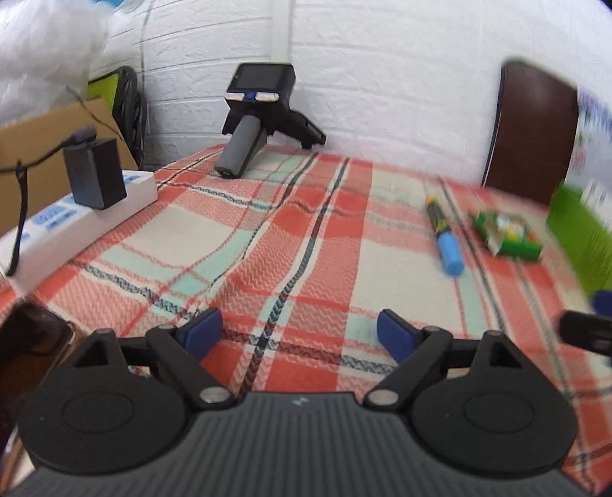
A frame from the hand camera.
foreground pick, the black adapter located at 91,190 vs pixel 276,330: pixel 276,330
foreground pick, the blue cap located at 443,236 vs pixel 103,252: pixel 103,252
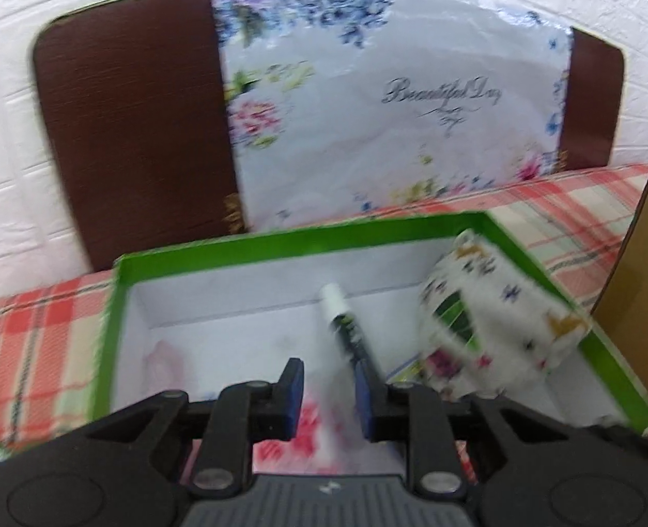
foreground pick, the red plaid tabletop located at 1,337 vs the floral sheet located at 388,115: red plaid tabletop
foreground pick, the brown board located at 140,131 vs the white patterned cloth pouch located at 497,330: white patterned cloth pouch
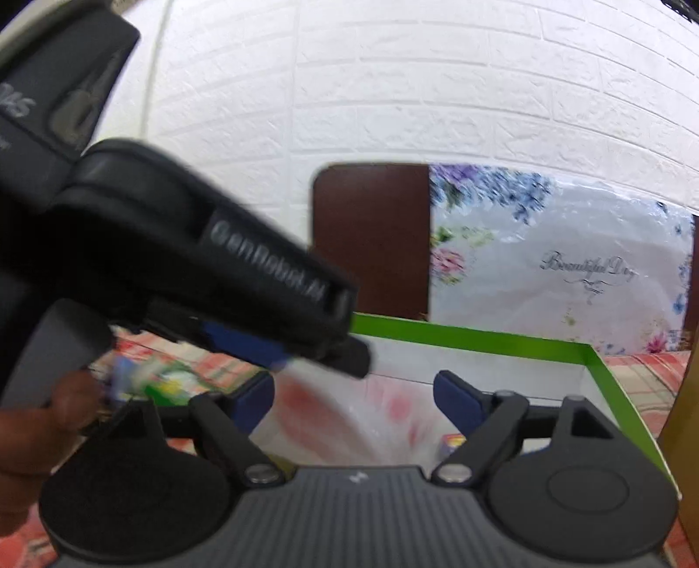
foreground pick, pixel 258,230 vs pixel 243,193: pixel 258,230
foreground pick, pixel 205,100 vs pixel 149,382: pixel 149,382
